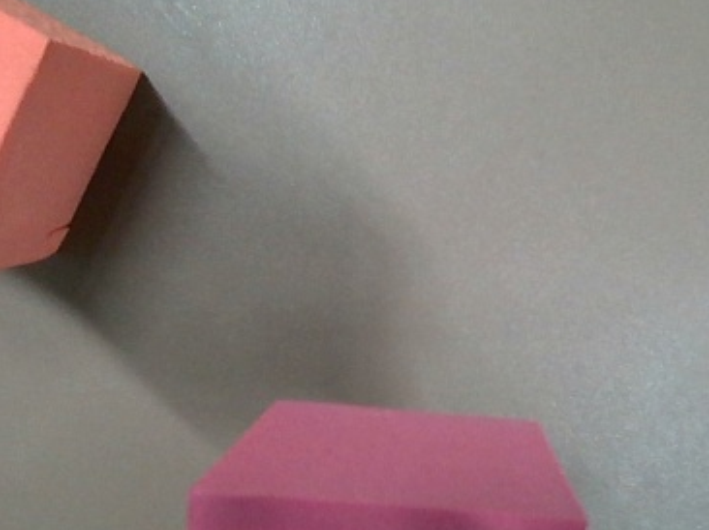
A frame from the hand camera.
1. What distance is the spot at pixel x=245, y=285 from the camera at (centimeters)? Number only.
23.7
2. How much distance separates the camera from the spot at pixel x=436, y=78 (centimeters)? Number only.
22.5
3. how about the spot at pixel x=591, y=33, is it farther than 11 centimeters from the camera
yes
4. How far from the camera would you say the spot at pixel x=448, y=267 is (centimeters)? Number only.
23.2
